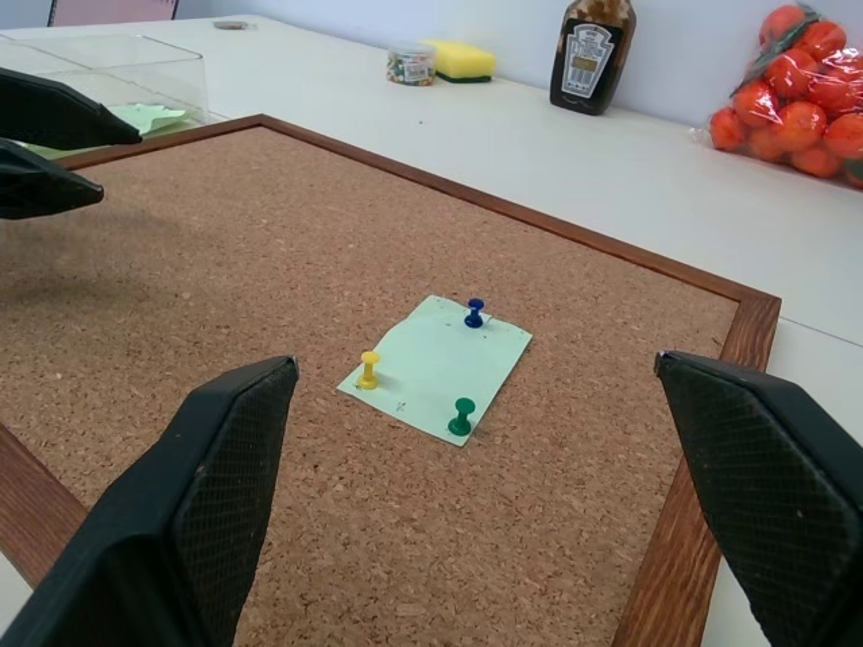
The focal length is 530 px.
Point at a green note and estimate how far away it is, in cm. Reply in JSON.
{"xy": [438, 363], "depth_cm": 20.9}
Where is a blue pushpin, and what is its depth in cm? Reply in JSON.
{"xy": [475, 320], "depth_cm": 23.2}
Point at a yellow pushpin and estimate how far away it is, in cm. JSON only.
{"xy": [370, 357], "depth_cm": 19.3}
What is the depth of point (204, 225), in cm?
28.0
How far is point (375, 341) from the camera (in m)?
0.218
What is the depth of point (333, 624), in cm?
12.8
